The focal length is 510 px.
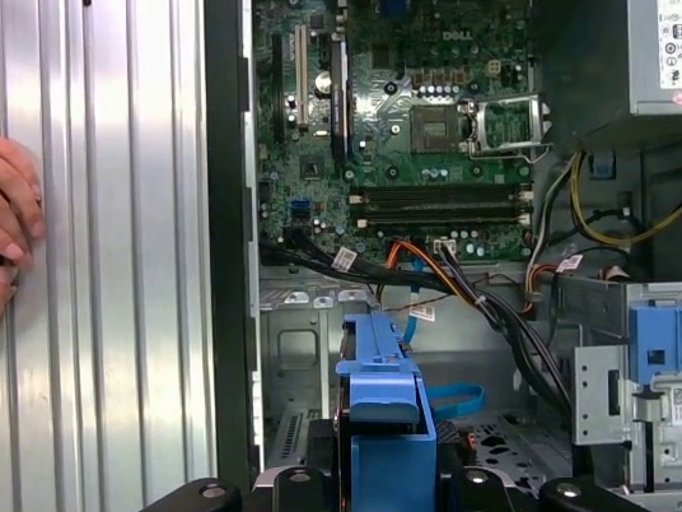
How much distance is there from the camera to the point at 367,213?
1.440 feet

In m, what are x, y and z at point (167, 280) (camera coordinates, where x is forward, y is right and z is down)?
(0.468, -0.160, 0.023)

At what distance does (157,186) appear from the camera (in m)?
0.467

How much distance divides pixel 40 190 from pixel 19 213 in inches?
1.06

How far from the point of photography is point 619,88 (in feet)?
1.050

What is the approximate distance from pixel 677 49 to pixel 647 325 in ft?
0.569

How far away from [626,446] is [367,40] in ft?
1.231

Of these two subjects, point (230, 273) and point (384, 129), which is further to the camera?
point (384, 129)

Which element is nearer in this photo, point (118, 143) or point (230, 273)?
point (230, 273)

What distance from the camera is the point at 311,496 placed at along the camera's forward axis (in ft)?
0.328

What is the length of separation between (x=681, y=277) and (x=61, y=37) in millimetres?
581

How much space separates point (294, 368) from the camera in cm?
46.5

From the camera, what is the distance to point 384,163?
1.477 feet

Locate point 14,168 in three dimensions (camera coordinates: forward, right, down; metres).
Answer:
(0.447, -0.290, -0.078)

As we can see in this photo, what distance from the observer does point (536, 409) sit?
0.463 meters

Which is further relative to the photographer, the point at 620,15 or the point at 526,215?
the point at 526,215

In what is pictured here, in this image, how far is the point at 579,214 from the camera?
42.2 cm
